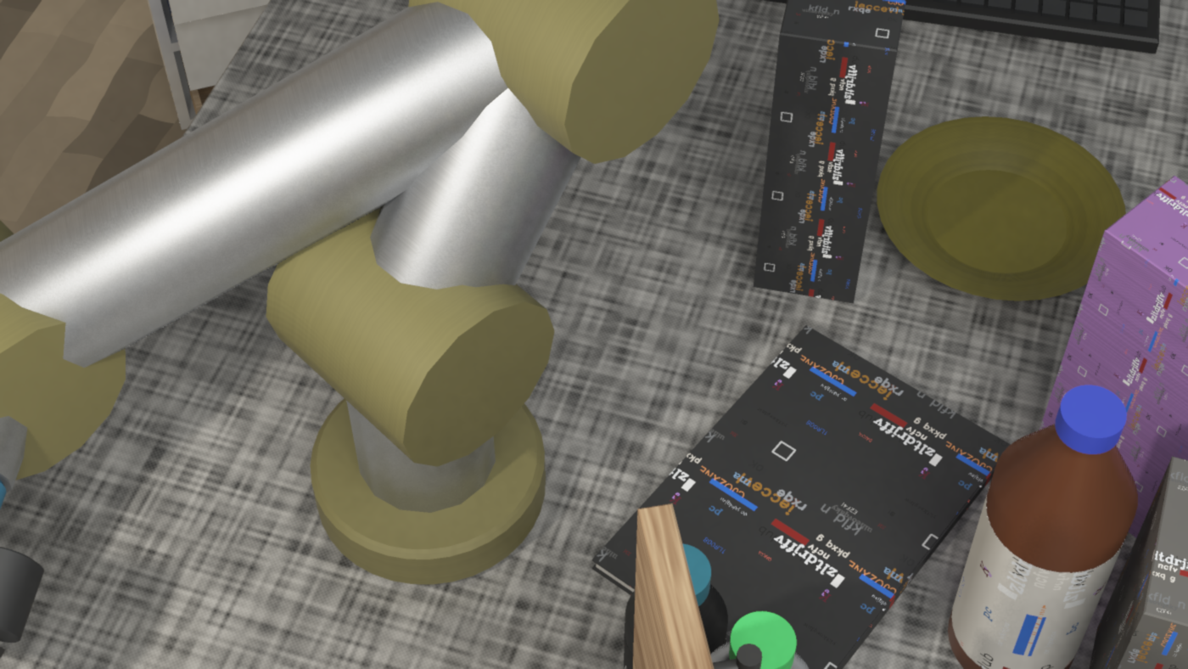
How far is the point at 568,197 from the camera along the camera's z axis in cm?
121.0

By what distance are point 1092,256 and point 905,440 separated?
0.190 metres

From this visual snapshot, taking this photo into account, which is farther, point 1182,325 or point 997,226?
point 997,226

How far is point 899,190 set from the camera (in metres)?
1.194

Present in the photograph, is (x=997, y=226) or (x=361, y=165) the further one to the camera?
(x=997, y=226)

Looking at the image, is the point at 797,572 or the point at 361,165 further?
the point at 797,572

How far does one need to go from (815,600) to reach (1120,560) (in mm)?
179

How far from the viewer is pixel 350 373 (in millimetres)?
911

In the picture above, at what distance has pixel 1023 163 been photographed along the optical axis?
3.993 feet

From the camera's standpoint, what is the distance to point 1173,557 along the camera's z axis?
84.3 cm

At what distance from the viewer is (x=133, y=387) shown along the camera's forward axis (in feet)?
3.658

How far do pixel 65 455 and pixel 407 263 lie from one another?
22.3 centimetres

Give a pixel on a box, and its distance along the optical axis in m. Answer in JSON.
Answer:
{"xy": [825, 143], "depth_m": 1.049}

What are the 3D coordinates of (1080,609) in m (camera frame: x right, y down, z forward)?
(0.245, 0.138, 0.922)

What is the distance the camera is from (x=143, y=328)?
36.33 inches

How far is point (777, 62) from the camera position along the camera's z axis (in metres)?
1.008

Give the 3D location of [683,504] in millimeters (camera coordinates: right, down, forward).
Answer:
(51, 97, 1050)

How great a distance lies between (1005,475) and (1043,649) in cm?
11.7
